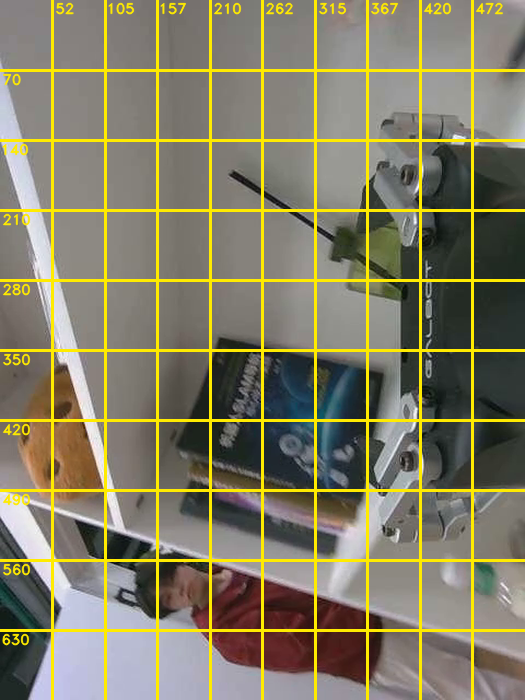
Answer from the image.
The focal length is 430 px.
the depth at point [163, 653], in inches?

Approx. 69.0 in

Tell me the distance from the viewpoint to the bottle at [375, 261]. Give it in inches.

Approx. 19.4 in

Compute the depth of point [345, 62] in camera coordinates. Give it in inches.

Approx. 16.1 in

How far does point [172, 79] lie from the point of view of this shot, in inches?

Approx. 17.8 in

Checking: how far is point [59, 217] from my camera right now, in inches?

Approx. 13.2 in

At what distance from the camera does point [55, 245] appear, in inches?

Approx. 13.4 in

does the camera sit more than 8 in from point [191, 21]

Yes

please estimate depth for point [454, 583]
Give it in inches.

Approx. 22.3 in

